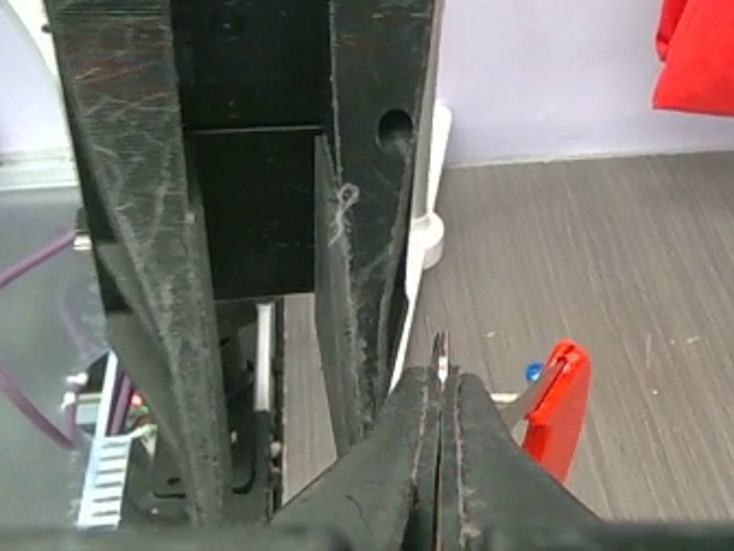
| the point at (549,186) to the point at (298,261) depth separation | 61 centimeters |
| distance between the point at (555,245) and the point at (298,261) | 58 centimeters |
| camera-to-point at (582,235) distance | 78 centimeters |
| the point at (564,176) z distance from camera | 84 centimeters |
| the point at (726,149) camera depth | 85 centimeters |
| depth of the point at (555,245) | 77 centimeters |
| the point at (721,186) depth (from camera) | 82 centimeters |
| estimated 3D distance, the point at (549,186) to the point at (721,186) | 17 centimeters |
